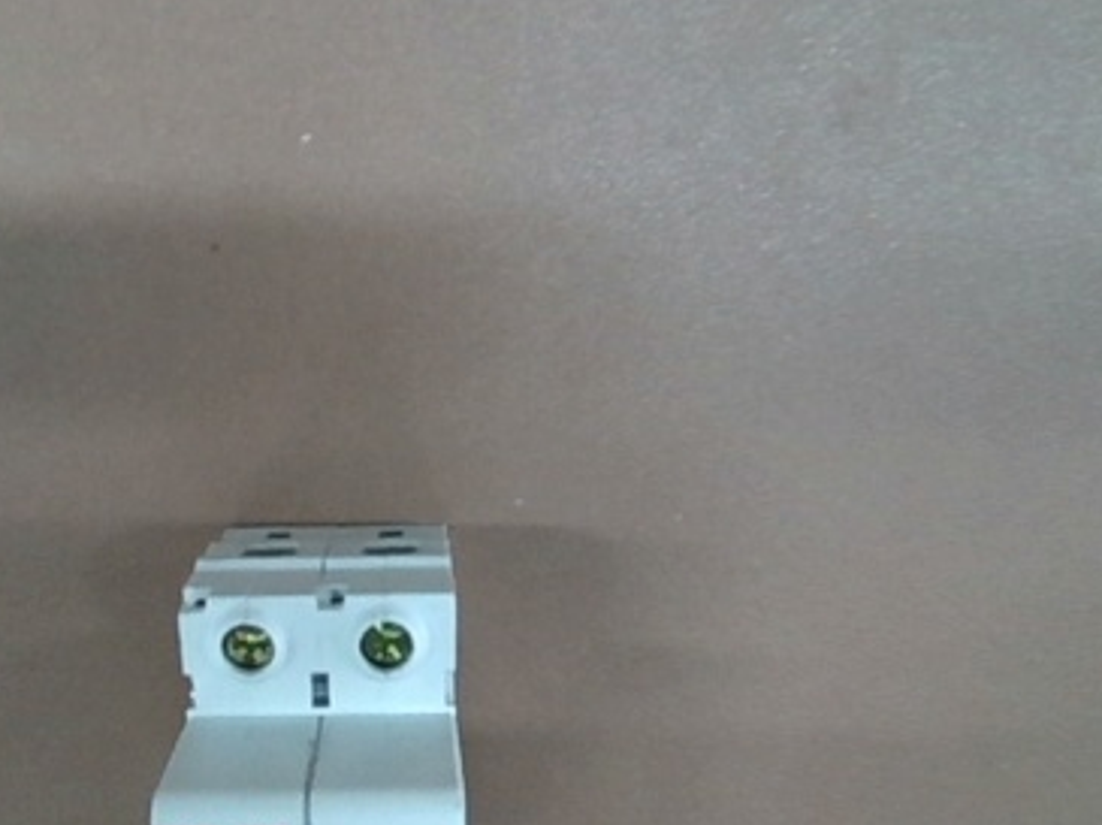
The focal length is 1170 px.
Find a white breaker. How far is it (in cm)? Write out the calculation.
Location: (309, 814)
Opposite edges: (152, 821), (463, 821)
Size in the image = 463 - 152 = 311 px
Physical size ~ 3.6 cm
Distance = focal length * physical size / size in the image = 1170 * 3.6 / 311 = 13.5 cm
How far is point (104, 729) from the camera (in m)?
0.202
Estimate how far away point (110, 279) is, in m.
0.183
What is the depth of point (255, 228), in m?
0.180
